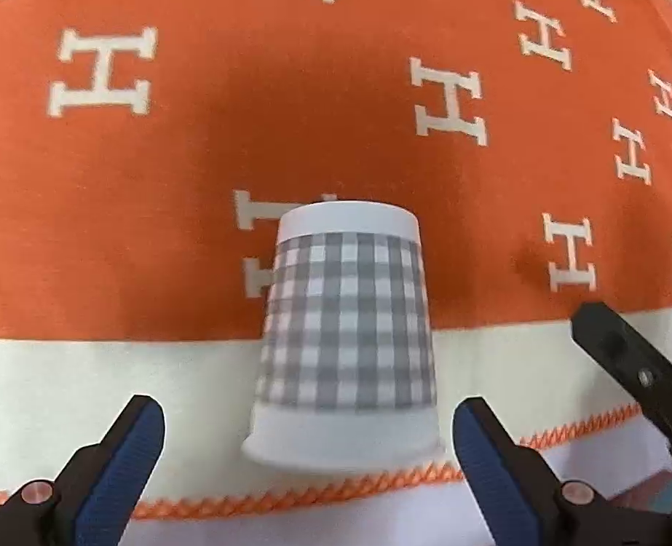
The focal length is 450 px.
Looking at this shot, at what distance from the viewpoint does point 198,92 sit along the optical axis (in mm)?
179

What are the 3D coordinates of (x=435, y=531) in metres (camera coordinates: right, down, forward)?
(0.056, 0.140, 0.212)

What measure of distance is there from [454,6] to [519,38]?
0.051 metres

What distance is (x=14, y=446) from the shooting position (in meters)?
0.145

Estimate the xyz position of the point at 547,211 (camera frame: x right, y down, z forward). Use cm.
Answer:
(12.5, -3.6, 24.2)

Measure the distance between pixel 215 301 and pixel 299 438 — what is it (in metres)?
0.074

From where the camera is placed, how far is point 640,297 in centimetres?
27.5

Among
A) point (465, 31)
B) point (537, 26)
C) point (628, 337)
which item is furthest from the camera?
point (537, 26)

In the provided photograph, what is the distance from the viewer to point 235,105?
7.27 inches

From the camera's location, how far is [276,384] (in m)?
0.139

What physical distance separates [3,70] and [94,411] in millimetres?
160

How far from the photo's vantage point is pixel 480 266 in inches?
8.79

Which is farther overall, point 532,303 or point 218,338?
point 532,303

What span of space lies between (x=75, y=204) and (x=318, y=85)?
0.122 meters

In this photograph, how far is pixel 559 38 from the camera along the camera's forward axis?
0.260m

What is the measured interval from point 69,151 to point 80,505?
148 millimetres

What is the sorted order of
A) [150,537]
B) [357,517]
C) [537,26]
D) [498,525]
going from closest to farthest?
[498,525] < [150,537] < [357,517] < [537,26]

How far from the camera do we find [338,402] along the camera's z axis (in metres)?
0.129

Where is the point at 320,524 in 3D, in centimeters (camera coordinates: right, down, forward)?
(-0.6, 12.0, 19.0)

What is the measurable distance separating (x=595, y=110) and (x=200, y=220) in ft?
0.903

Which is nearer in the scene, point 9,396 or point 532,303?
point 9,396

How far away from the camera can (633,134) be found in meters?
0.281

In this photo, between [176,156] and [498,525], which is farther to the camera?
[176,156]
